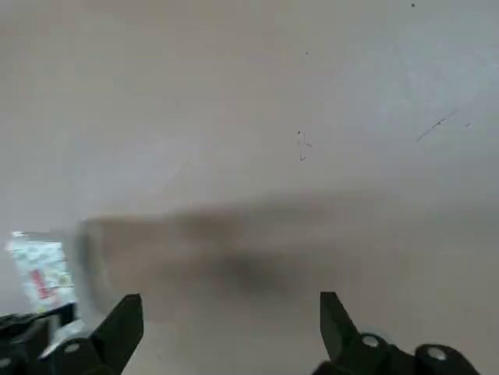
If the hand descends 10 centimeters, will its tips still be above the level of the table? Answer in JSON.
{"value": true}

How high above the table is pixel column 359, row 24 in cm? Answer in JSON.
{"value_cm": 0.0}

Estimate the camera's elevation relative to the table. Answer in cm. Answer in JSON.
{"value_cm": 32.9}

